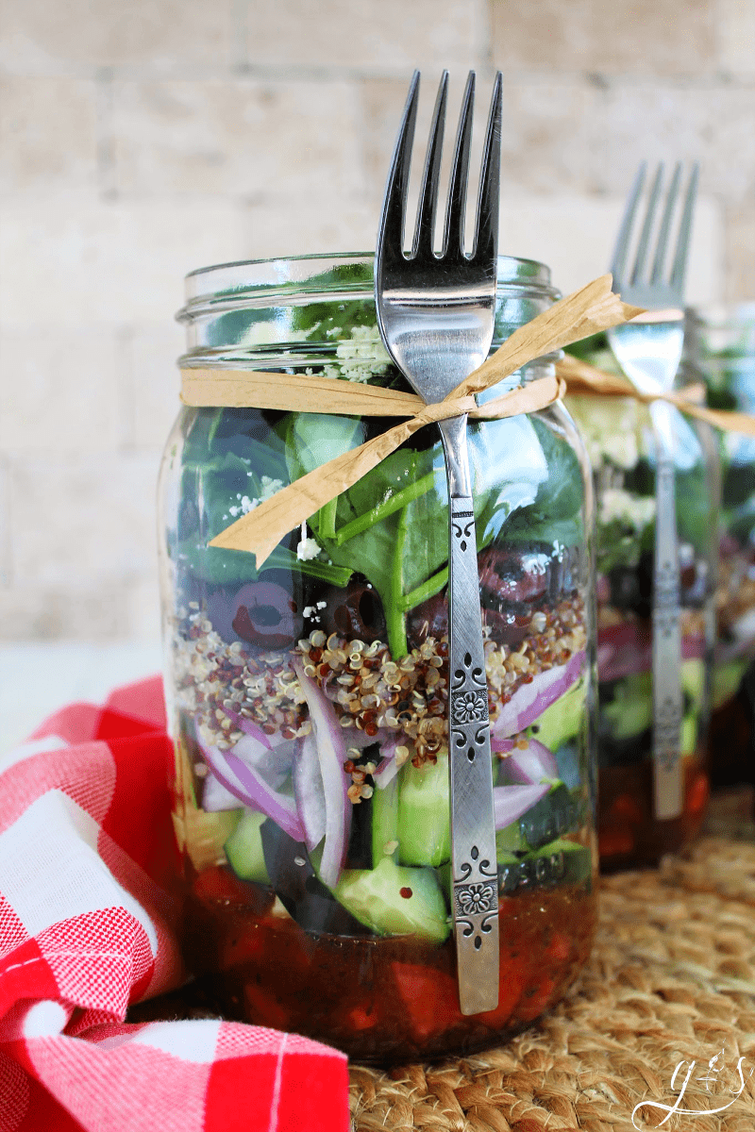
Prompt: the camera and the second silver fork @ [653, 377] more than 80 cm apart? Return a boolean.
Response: false

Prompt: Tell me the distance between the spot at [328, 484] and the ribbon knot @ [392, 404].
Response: 2.3 cm

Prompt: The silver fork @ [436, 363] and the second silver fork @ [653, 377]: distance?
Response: 11.4 cm

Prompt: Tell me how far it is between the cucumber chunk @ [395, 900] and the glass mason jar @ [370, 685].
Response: 4.8 cm

